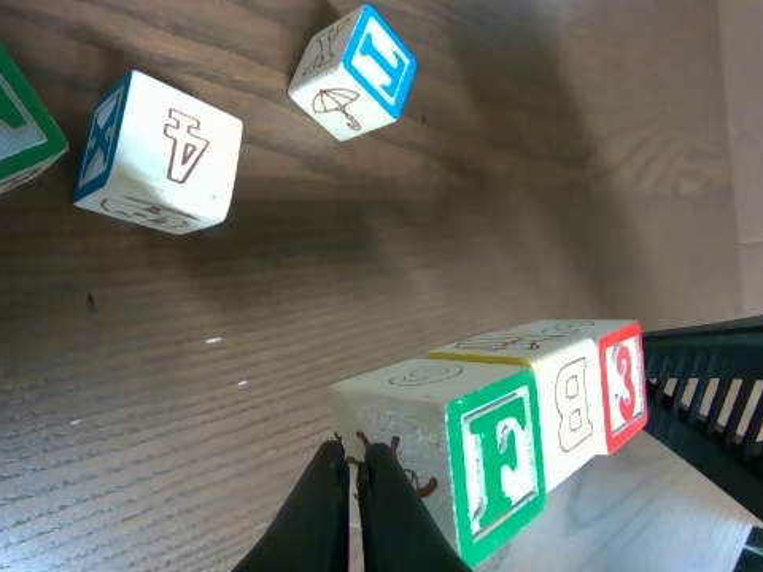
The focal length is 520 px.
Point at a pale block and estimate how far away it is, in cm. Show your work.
Position in the image: (156, 177)
Opposite edges: (90, 134), (233, 175)
Size in pixels = √((233 - 90)² + (175 - 134)²) = 149 px
Physical size ≈ 3.7 cm
Depth = focal length × physical size / size in pixels = 520 × 3.7 / 149 = 12.9 cm
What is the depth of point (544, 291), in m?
0.317
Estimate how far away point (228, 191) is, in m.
0.134
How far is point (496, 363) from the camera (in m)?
0.109
